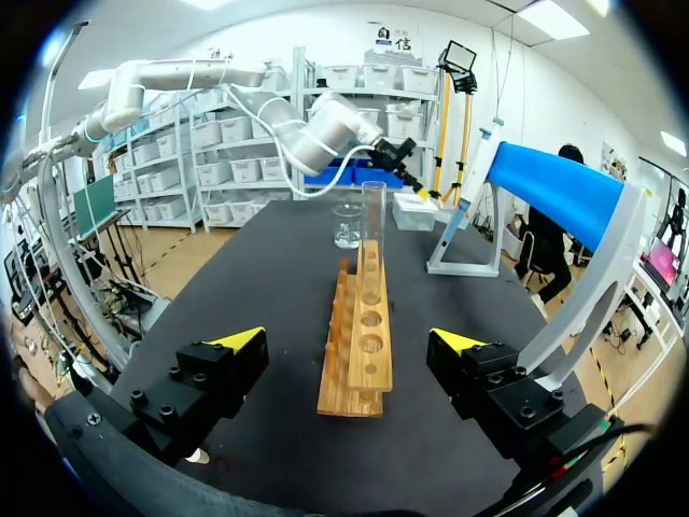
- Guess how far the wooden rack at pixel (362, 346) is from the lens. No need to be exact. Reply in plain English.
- The wooden rack at pixel (362, 346) sits 0.19 metres from the camera.
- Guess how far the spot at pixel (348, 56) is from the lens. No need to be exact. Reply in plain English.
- The spot at pixel (348, 56) sits 1.67 metres from the camera.
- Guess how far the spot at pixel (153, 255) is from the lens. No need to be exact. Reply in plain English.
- The spot at pixel (153, 255) sits 1.80 metres from the camera.
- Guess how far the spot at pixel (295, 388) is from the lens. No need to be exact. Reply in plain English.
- The spot at pixel (295, 388) sits 0.22 metres from the camera.
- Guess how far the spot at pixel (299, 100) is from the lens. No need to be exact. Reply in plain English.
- The spot at pixel (299, 100) sits 1.54 metres from the camera.
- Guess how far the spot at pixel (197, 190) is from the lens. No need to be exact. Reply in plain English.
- The spot at pixel (197, 190) sits 2.00 metres from the camera.
